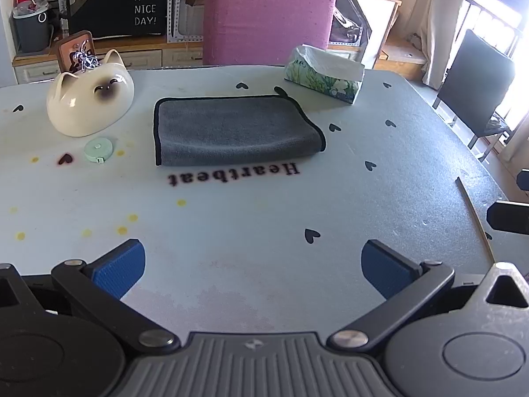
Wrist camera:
cream cat-shaped dish (x, y) ... <90, 105>
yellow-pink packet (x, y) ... not in the image
table (x, y) ... <232, 224>
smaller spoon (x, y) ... not in the image
